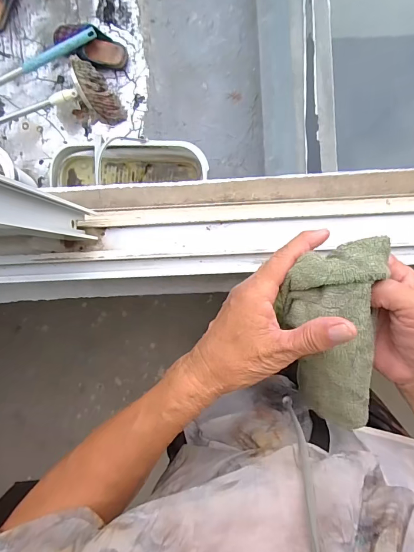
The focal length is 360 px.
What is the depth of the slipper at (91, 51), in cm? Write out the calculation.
Edge pixels: (58, 26), (127, 65)
Physical size parallel to the image plane: about 27.2 cm
Size in the image = sqrt((127 - 58)^2 + (65 - 26)^2) = 79 px
Depth = focal length * physical size / size in the image = 360 * 27.2 / 79 = 123.9 cm
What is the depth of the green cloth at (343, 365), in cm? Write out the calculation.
Edge pixels: (374, 236), (347, 428)
Physical size parallel to the image plane: about 15.4 cm
Size in the image = sqrt((374 - 347)^2 + (428 - 236)^2) = 194 px
Depth = focal length * physical size / size in the image = 360 * 15.4 / 194 = 28.6 cm
